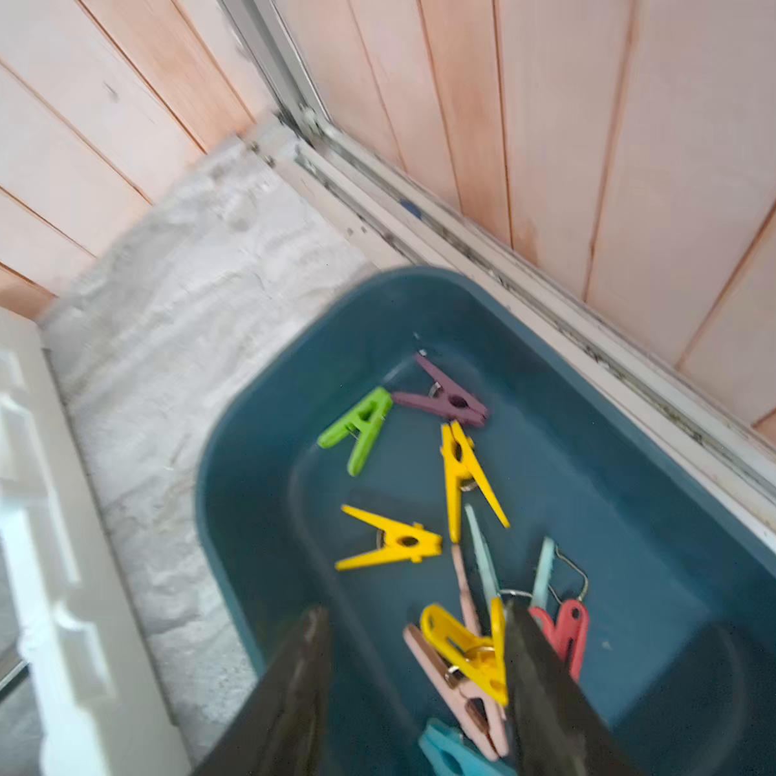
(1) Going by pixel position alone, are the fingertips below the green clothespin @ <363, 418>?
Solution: Yes.
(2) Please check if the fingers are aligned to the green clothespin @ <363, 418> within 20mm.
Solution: no
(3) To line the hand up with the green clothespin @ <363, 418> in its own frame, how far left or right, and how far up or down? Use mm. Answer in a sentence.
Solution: It's 34mm to the left and 43mm down in the gripper's frame.
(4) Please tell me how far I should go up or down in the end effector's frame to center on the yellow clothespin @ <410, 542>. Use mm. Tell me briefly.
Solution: It's 82mm down.
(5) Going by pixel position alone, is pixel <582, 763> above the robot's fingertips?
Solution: No.
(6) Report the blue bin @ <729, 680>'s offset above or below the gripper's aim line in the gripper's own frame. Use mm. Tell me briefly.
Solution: Shift 91mm down.
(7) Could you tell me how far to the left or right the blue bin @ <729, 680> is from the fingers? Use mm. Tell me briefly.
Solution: Probably 126mm to the right.
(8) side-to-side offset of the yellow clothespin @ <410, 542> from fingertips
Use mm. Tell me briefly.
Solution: 5mm to the left, roughly.
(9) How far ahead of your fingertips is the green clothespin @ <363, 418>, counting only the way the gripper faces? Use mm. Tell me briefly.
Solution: Estimated 157mm.
